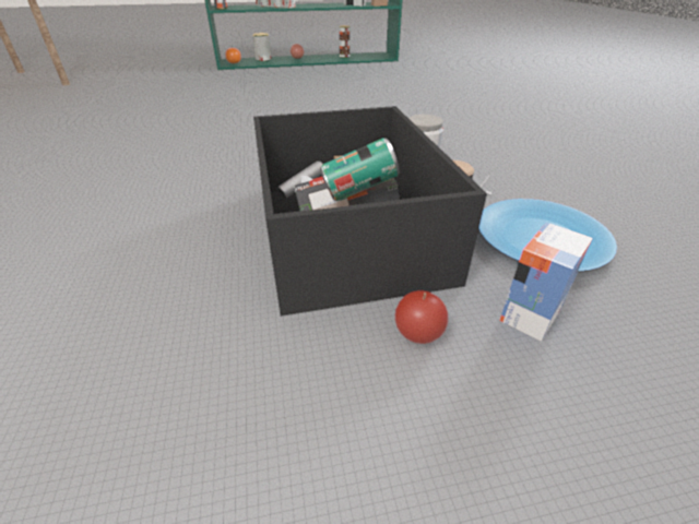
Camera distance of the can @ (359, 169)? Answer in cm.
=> Looks like 64.8 centimetres.
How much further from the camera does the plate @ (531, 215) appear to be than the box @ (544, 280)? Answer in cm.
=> Depth difference is 30.2 centimetres.
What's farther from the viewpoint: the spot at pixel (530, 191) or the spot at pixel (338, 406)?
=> The spot at pixel (530, 191) is further away.
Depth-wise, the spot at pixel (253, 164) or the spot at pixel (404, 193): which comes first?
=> the spot at pixel (404, 193)
